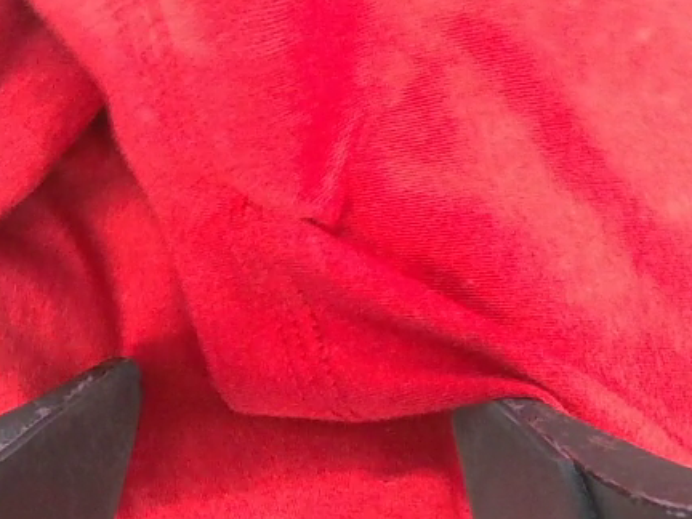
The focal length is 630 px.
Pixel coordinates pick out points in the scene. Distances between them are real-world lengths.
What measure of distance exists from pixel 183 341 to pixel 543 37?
0.10 meters

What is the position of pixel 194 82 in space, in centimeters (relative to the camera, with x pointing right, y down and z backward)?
(-2.7, -3.1, -11.1)

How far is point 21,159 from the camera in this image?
11.3cm

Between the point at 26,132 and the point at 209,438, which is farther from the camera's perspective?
the point at 209,438

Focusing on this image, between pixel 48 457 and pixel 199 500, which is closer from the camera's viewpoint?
pixel 48 457

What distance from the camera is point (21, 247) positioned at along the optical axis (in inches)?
4.96

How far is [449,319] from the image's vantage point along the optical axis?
11.7 cm

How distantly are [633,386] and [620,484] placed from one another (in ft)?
0.19

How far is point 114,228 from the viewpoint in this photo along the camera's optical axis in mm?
132

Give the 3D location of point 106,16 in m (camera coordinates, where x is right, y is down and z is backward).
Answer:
(-0.041, -0.042, -0.108)

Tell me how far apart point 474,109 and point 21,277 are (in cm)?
9.6

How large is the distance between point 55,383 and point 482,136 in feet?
0.33

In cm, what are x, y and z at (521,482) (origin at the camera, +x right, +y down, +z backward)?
(2.8, 3.6, -9.9)

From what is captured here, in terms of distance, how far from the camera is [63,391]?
0.367ft

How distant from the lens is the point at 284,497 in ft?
0.44

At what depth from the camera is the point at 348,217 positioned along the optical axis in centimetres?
11.7

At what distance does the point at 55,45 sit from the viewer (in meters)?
0.11

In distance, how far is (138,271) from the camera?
13.3 centimetres

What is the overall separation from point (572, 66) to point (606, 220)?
3.0 centimetres
